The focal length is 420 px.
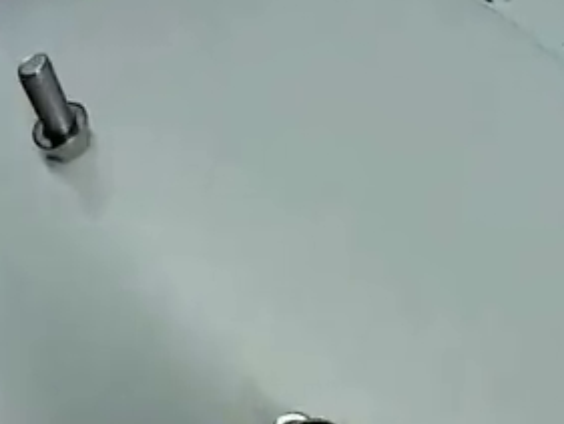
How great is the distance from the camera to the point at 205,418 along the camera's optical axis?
0.17m

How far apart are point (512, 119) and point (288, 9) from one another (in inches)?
7.73

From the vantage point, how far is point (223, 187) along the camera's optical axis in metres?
0.23

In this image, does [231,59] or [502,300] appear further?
[231,59]

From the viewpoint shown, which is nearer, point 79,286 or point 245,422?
point 245,422

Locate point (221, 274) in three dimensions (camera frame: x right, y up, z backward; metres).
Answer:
(-0.030, -0.030, -0.206)

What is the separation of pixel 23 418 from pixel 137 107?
0.20 m

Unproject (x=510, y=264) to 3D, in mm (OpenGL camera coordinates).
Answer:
(132, -28, -219)

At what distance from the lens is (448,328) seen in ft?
0.65

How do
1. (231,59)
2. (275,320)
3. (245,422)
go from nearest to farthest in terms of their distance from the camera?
(245,422)
(275,320)
(231,59)

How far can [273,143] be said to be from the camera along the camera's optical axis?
24.9 cm

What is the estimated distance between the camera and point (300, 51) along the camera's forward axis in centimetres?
29.4

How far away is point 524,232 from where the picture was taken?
231mm

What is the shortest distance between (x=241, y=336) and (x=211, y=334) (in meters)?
0.01

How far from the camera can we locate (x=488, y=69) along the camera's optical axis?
1.005 feet

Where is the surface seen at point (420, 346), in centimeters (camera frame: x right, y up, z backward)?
(6.8, -6.5, -19.3)

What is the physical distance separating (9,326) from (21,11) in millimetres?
316

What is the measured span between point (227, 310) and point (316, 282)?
0.04 m

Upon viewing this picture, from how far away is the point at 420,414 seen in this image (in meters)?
0.18

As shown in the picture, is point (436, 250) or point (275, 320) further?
point (436, 250)

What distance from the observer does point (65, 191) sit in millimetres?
225

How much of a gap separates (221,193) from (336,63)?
134 mm

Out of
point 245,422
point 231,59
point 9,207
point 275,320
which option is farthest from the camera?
point 231,59
